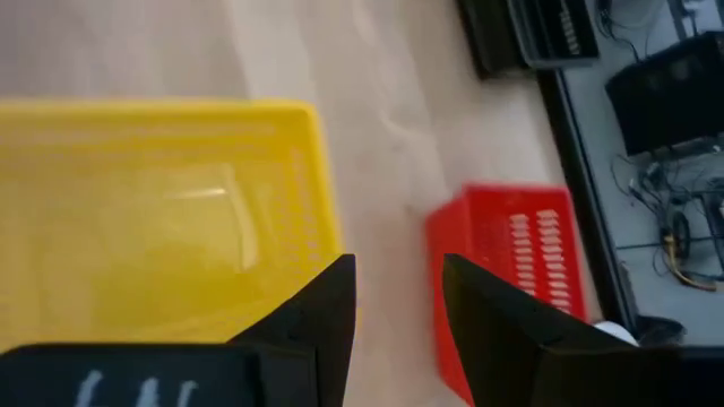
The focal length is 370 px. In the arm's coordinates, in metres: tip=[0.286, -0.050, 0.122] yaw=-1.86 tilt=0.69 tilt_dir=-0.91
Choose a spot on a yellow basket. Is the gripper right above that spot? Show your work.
Yellow basket: at (170, 231)
Going straight down, the gripper lands at: (295, 272)
Gap right in the picture ≈ -0.066 m
Gap up in the picture ≈ 0.021 m
Picture right, in the arm's axes = (cos(yaw), sin(yaw)) = (cos(-1.86), sin(-1.86)) = (-0.285, -0.958)
Picture up, in the arm's axes = (-sin(yaw), cos(yaw)) = (0.958, -0.285)
Move = gap right * picture right + gap up * picture up = -0.066 * (-0.285, -0.958) + 0.021 * (0.958, -0.285) = (0.039, 0.057) m
Target = tip + move = (0.286, -0.050) + (0.039, 0.057) = (0.325, 0.007) m
Distance to move = sqrt(0.039^2 + 0.057^2) = 0.069 m
Lined up (within 0.02 m)? 0.069 >= 0.02, so no
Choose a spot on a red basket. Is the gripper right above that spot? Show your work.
Red basket: at (503, 225)
Going straight down, the gripper lands at: (295, 272)
Gap right in the picture ≈ 0.180 m
Gap up in the picture ≈ 0.039 m
Picture right, in the arm's axes = (cos(yaw), sin(yaw)) = (cos(-1.86), sin(-1.86)) = (-0.285, -0.958)
Picture up, in the arm's axes = (-sin(yaw), cos(yaw)) = (0.958, -0.285)
Move = gap right * picture right + gap up * picture up = 0.180 * (-0.285, -0.958) + 0.039 * (0.958, -0.285) = (-0.014, -0.184) m
Target = tip + move = (0.286, -0.050) + (-0.014, -0.184) = (0.272, -0.234) m
Distance to move = sqrt((-0.014)^2 + (-0.184)^2) = 0.185 m
Lined up (within 0.02 m)? 0.185 >= 0.02, so no
